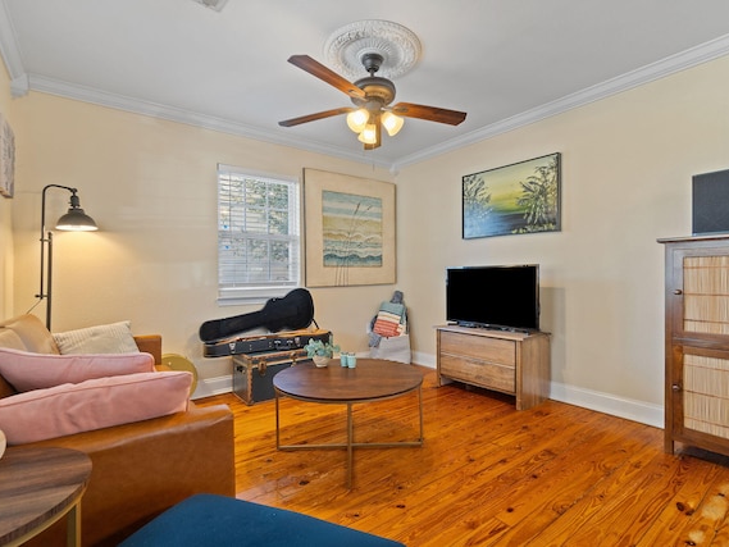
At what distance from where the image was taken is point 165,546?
3.25 ft

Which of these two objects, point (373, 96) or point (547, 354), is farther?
point (547, 354)

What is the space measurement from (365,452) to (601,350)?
204 cm

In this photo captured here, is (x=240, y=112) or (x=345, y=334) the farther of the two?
(x=345, y=334)

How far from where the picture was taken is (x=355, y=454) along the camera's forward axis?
2.41m

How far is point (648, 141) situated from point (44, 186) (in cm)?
440

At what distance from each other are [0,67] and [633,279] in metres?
4.45

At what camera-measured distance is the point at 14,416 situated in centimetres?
112

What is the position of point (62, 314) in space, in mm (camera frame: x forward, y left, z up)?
(2970, 2268, -307)

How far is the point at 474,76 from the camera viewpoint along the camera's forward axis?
2.82 meters

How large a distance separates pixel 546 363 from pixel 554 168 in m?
1.66

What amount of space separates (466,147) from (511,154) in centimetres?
55

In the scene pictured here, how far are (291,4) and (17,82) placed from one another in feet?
6.98

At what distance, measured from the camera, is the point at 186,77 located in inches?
113

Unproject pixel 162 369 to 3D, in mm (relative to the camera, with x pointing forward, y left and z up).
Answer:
(2786, 1428, -678)

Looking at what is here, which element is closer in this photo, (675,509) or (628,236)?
(675,509)

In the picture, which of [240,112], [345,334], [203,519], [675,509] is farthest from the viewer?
[345,334]

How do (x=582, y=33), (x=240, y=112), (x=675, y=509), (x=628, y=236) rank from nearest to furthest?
(x=675, y=509), (x=582, y=33), (x=628, y=236), (x=240, y=112)

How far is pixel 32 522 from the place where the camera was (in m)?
0.76

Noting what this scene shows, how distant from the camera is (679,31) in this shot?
2.31 meters

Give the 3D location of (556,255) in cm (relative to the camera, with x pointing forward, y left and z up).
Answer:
(334, -164, 15)

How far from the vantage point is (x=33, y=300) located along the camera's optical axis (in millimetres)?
2890

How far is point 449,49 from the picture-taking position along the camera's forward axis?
248 centimetres
